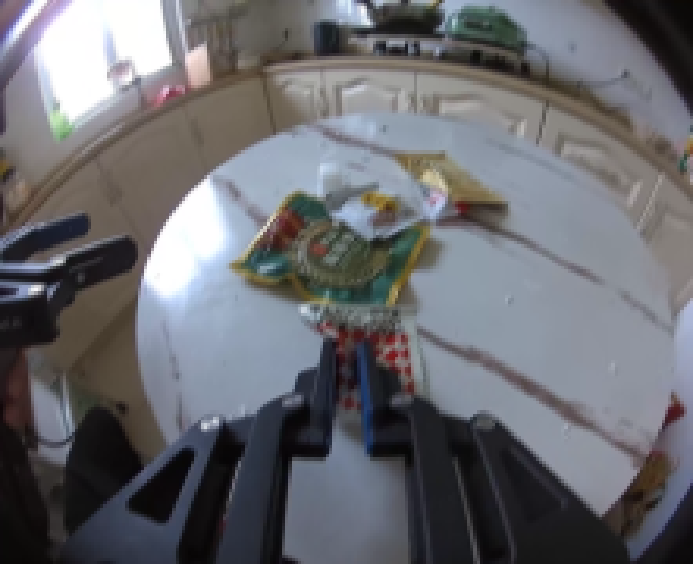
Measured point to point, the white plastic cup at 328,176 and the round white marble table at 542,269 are 7 in apart.
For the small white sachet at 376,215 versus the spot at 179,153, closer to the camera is the small white sachet at 376,215.
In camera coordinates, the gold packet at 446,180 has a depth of 8 in.
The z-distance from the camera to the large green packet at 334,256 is 7 in.
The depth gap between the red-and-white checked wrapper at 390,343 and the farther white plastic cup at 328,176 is 3 in.
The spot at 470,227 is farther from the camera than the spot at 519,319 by 2 in.
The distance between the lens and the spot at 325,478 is 4 in.
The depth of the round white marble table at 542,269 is 6 in.
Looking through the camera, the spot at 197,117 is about 35 in away.
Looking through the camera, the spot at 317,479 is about 4 in away.
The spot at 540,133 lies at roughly 20 in from the camera.
